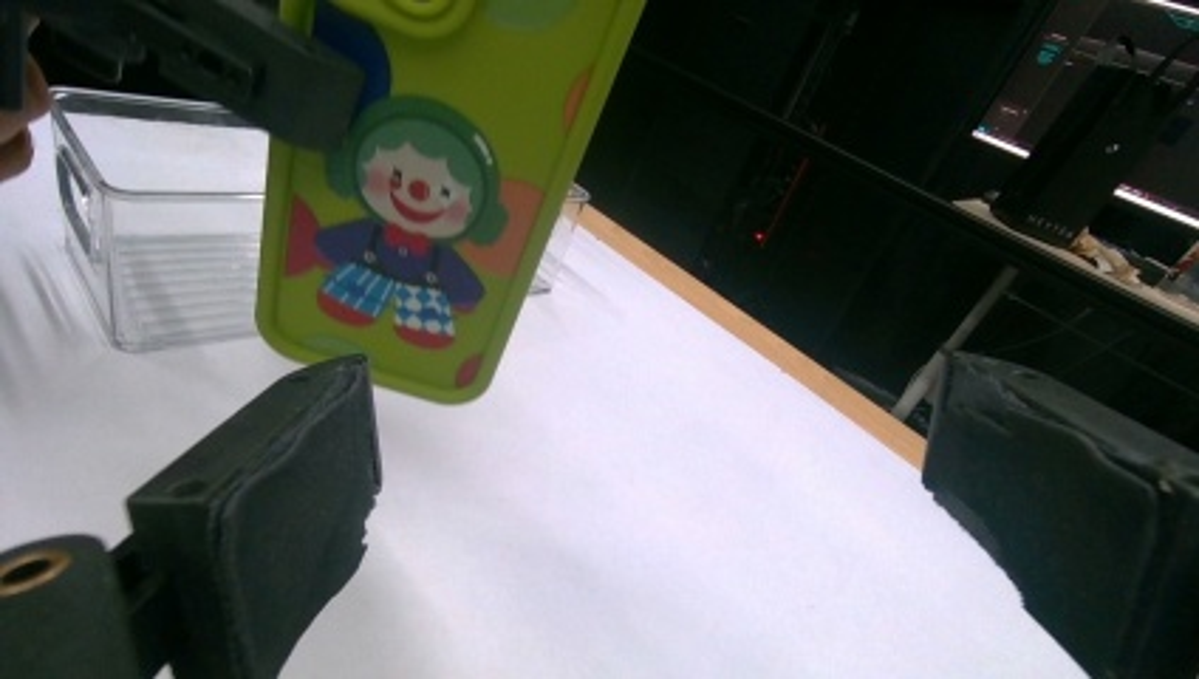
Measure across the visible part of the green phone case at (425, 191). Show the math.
Physical size ≈ 7.5 cm
Edges: (270, 179), (560, 202)
Size in pixels = √((560 − 270)² + (202 − 179)²) = 291 px
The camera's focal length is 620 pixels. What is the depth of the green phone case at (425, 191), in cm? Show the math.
Distance = focal length × physical size / size in pixels = 620 × 7.5 / 291 = 16.0 cm
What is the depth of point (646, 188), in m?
1.68
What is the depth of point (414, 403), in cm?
28.9
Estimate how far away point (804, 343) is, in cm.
181.0
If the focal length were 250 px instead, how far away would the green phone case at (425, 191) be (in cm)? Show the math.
Distance = focal length × physical size / size in pixels = 250 × 7.5 / 291 = 6.4 cm
